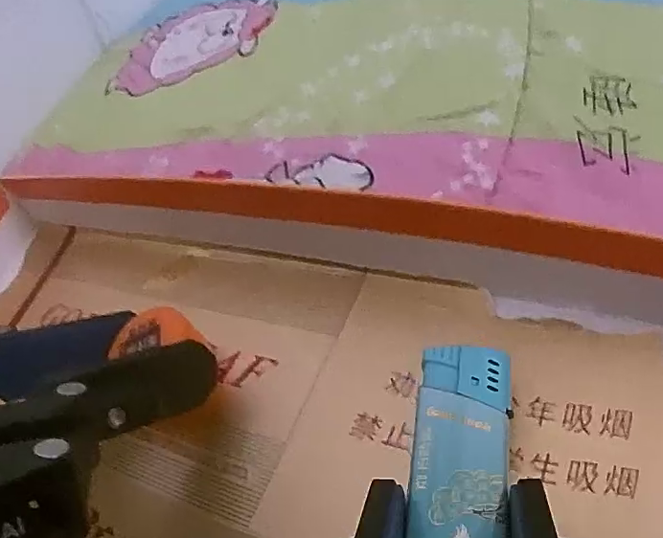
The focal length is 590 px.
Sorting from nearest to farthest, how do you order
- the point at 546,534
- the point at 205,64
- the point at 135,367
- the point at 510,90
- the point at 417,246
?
the point at 546,534
the point at 135,367
the point at 417,246
the point at 510,90
the point at 205,64

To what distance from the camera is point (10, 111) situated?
1.158ft

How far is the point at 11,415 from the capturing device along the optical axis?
0.104 metres

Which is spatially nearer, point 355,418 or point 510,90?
point 355,418

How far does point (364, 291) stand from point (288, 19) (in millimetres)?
213

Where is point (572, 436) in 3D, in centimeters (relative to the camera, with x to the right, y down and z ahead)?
(5.7, 4.0, 12.9)

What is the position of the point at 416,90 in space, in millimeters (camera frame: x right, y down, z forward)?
(33, -76, 240)

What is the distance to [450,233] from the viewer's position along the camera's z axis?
15.4 cm

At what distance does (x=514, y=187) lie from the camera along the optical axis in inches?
7.47

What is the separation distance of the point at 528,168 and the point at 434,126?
0.044m

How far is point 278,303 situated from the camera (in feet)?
0.604

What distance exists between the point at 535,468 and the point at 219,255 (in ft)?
0.420

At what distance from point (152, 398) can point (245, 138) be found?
141mm

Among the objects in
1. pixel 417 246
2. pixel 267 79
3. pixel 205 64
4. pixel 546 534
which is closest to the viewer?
pixel 546 534

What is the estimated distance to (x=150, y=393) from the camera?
142 millimetres

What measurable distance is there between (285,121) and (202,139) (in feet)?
0.136

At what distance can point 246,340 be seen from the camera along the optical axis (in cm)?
17.9

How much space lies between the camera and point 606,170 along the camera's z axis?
0.183 meters

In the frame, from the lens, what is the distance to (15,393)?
0.499 ft

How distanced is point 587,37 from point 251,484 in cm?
22.9

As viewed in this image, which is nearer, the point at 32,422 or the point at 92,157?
the point at 32,422

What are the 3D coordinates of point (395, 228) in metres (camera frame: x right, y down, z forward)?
(0.017, -0.011, 0.163)

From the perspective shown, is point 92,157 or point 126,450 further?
point 92,157
